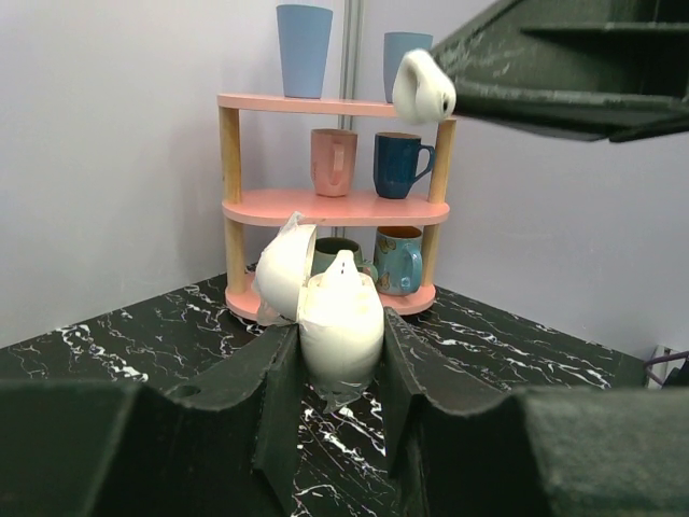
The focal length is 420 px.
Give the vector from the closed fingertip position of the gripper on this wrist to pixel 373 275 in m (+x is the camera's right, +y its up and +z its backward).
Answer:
(0.050, -0.003, -0.609)

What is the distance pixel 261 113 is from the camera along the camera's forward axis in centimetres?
84.8

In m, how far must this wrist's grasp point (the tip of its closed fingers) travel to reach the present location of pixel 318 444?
0.390

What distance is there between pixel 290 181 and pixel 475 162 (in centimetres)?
40.7

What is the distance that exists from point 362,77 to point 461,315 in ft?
1.887

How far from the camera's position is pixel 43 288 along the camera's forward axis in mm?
631

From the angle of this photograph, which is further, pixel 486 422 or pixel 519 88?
pixel 519 88

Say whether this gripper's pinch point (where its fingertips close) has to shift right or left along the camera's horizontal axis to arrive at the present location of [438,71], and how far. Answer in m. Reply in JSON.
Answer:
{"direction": "right", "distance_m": 0.029}

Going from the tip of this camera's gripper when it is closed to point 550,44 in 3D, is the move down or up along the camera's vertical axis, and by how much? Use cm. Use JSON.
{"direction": "up", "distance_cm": 8.8}

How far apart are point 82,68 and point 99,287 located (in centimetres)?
33.6

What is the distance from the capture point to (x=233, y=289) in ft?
2.441

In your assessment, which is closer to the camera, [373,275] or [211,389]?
[211,389]

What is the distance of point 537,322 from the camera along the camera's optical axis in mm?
813

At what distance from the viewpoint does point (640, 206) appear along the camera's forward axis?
2.255 ft

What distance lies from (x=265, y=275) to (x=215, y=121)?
729 mm

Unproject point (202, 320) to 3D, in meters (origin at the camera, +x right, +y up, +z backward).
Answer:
(-0.244, -0.099, -0.715)

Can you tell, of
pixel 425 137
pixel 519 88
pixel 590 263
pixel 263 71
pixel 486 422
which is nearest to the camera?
pixel 486 422

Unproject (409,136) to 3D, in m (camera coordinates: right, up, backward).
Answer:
(0.113, 0.225, -0.746)

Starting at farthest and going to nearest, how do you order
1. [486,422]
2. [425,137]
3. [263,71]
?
[425,137] > [263,71] > [486,422]

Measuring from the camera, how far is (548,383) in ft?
2.031

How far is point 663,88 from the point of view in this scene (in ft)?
0.421

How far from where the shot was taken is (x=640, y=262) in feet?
2.327

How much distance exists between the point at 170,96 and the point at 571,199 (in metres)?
0.714

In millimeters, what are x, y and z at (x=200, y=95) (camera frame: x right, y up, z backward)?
(-252, 290, -725)

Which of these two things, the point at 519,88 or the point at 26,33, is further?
the point at 26,33

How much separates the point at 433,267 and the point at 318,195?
263 mm

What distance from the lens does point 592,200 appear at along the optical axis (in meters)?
0.728
